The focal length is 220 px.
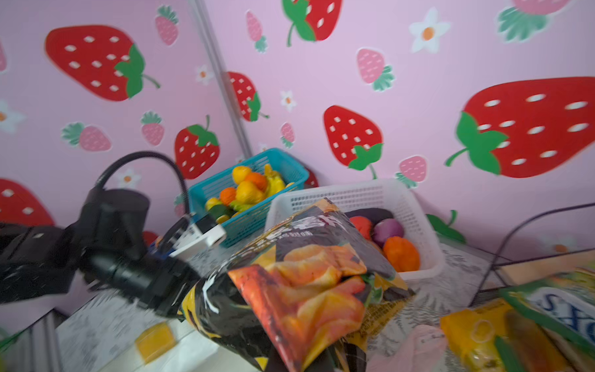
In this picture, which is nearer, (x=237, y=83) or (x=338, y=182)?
(x=338, y=182)

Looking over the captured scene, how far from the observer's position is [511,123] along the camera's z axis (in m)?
0.372

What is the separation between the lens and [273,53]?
0.622 meters

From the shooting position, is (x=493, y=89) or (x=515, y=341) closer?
(x=515, y=341)

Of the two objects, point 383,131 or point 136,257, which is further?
point 383,131

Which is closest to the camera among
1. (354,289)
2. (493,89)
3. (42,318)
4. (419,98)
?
(354,289)

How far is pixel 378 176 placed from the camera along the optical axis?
23.96 inches

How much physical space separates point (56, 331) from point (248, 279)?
2.663ft

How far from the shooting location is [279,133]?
30.90 inches

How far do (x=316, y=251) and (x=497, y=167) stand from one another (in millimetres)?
491

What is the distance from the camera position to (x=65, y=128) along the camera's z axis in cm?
54.6

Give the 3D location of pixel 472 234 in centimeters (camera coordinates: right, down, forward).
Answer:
(40.8, 10.6, 51.7)

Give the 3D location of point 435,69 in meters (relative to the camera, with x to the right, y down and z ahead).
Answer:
(0.251, -0.199, 0.400)

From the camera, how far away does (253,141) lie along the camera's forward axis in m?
0.910

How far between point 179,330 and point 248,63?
0.675 meters

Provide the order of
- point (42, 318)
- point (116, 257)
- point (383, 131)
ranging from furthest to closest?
point (42, 318) → point (383, 131) → point (116, 257)

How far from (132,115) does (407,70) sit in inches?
28.50

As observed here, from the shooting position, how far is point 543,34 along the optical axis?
30.0cm

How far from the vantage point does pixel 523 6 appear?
0.298 metres

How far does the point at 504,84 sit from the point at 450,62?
0.284ft

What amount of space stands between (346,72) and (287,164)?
0.352m

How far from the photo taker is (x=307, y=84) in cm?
60.1

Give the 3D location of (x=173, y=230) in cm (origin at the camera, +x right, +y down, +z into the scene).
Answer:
(-19.7, 6.6, 35.7)
